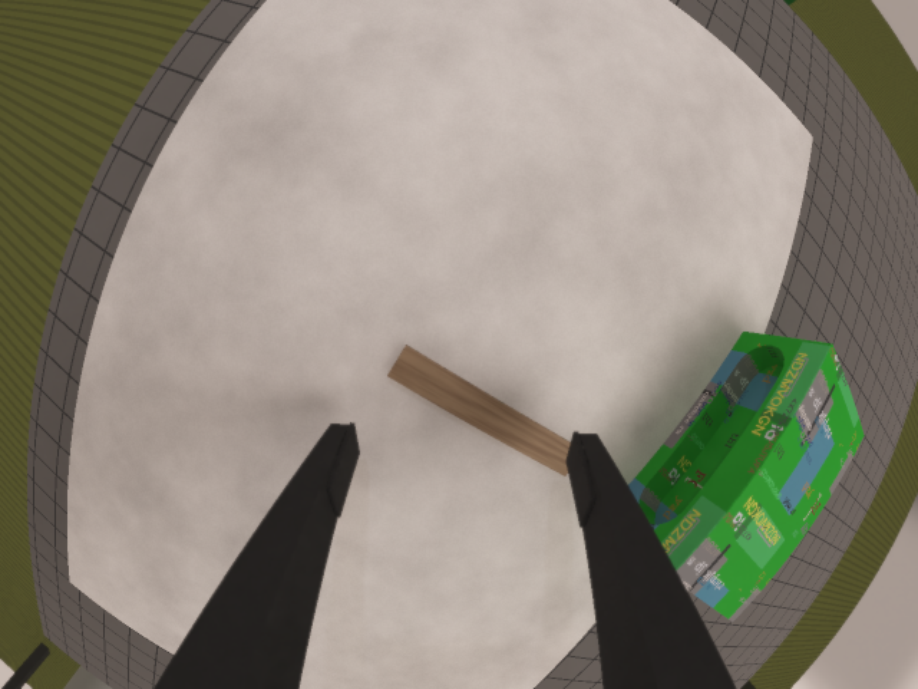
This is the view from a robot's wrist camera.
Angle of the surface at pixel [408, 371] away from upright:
90°
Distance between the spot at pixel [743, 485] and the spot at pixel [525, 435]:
10 centimeters
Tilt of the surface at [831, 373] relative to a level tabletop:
0°
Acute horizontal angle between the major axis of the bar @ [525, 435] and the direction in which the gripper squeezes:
30°
